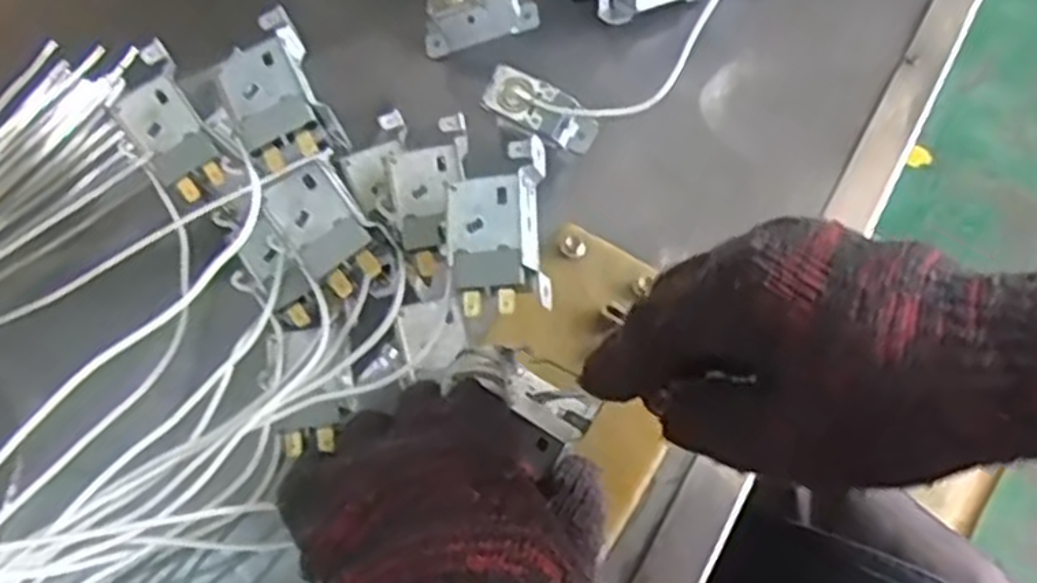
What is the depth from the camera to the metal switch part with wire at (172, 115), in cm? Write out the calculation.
Edges: (139, 49), (231, 191)
Real size parallel to the image plane ≈ 8.0 cm
Apparent size = √((231 − 139)² + (191 − 49)²) = 169 px
Focal length ≈ 920 px
Distance = focal length × real size / apparent size = 920 × 8.0 / 169 = 43.6 cm
